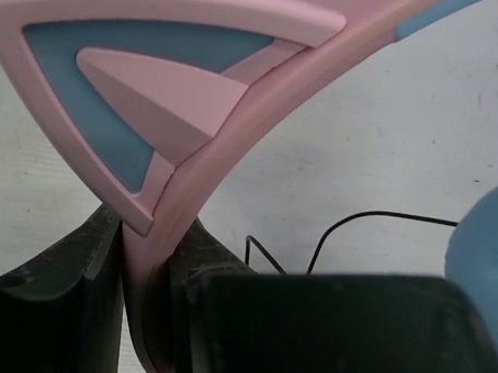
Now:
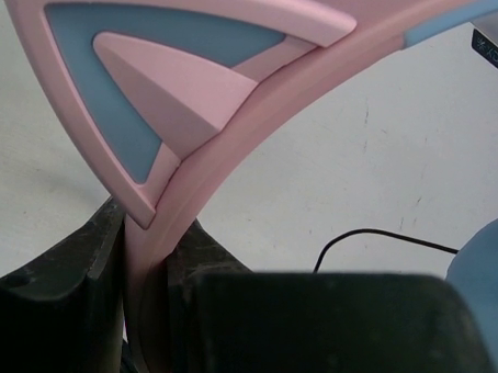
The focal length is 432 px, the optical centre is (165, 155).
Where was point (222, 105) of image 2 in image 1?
moved
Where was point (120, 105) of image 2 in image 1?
moved
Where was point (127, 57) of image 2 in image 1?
moved
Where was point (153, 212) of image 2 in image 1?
moved
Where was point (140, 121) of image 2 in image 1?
moved
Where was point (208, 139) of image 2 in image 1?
moved
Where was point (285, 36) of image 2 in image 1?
moved
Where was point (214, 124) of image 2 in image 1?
moved
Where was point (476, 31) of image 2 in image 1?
out of view
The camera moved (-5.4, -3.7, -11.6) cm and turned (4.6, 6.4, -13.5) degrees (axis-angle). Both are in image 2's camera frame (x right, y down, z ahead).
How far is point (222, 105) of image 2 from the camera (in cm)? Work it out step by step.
Match in image 1: it moved, so can't triangulate
Depth ≈ 7.6 cm
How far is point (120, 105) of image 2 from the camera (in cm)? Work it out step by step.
Match in image 1: it moved, so can't triangulate
Depth ≈ 7.9 cm
